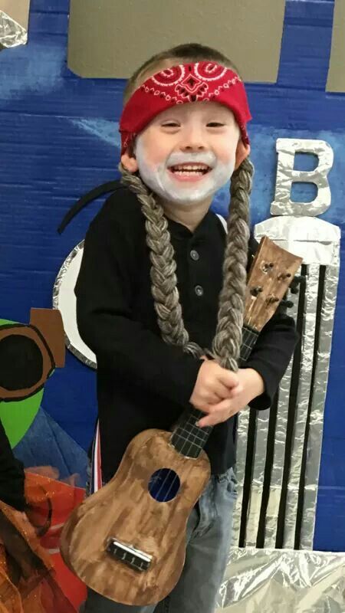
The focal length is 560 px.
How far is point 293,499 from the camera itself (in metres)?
1.42

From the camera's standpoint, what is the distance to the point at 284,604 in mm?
1402

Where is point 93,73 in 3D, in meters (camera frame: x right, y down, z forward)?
(-0.18, -0.54, 1.28)

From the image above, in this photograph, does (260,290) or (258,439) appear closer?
(260,290)

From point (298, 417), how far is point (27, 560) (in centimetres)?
71

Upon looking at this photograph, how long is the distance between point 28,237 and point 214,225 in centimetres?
58

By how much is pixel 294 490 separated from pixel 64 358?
675mm

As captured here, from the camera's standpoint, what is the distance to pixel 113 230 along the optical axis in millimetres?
845

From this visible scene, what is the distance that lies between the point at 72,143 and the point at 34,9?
301mm

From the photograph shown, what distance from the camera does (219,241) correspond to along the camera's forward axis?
930 mm

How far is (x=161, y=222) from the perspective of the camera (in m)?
0.84

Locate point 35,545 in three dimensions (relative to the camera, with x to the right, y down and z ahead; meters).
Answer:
(-0.29, 0.51, 1.18)

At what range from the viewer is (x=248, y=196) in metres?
0.92

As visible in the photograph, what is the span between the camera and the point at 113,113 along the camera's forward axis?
130 cm

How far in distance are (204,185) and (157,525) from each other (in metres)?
0.52

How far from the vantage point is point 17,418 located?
1.39 m

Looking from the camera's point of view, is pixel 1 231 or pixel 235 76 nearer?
pixel 235 76

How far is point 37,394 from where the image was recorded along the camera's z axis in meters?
1.38

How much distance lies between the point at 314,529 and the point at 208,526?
2.23 feet

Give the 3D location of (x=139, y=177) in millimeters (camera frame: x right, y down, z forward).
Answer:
(-53, -205, 881)

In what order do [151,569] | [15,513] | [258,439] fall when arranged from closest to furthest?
[151,569]
[15,513]
[258,439]

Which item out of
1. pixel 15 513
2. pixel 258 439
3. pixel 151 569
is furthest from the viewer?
pixel 258 439

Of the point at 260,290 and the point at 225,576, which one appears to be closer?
the point at 260,290
